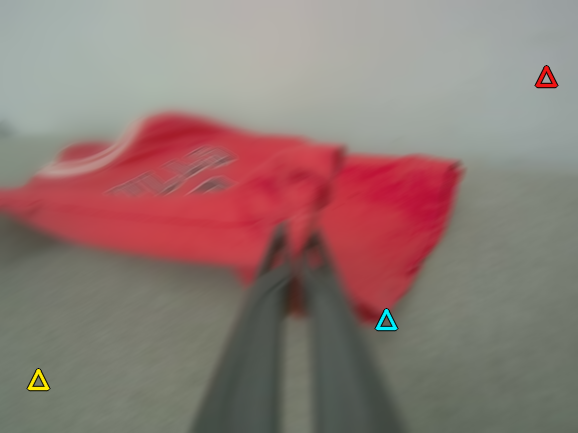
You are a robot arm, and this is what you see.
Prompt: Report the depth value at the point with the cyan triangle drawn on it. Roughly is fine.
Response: around 197 millimetres

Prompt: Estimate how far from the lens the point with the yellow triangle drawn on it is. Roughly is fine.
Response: around 194 millimetres

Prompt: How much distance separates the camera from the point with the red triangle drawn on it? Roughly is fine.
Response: around 341 millimetres

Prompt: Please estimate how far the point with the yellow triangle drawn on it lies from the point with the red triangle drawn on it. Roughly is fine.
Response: around 582 millimetres

